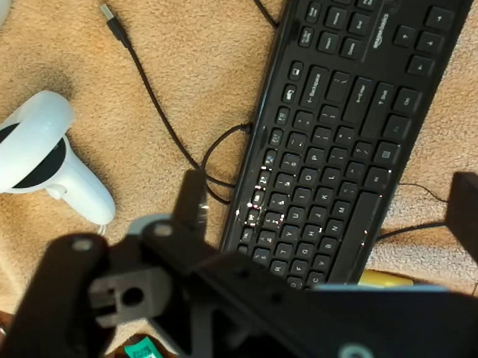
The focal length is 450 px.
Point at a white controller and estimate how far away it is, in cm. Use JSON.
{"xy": [21, 155], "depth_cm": 32.3}
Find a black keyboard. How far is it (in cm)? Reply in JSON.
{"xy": [348, 93], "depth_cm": 36.0}
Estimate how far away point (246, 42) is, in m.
0.37
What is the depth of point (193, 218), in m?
0.13
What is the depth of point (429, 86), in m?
0.36
